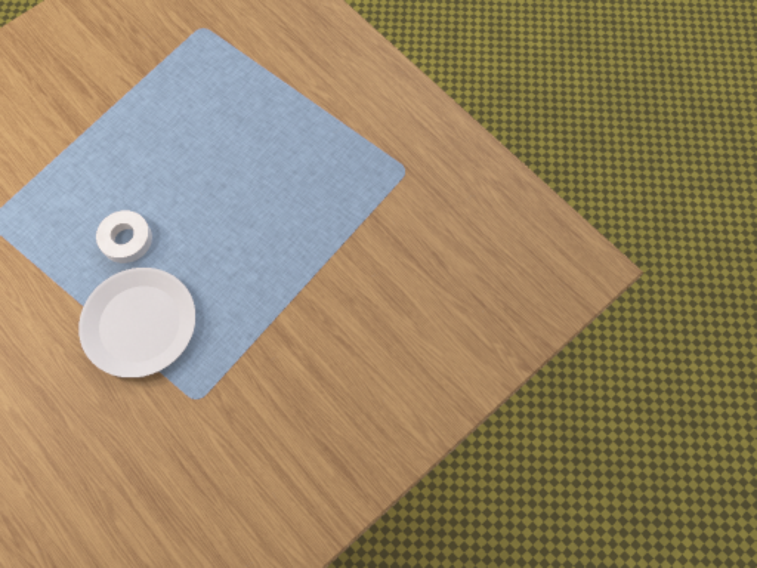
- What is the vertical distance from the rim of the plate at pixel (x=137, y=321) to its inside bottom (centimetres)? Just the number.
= 1
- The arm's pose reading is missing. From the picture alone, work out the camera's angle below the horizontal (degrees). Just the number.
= 68
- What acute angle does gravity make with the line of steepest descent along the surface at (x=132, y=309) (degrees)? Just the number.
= 90
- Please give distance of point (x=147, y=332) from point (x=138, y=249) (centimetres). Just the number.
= 11
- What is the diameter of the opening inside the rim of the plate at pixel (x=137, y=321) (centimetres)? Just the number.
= 15
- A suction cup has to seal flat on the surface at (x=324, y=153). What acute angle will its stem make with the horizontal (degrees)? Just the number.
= 90
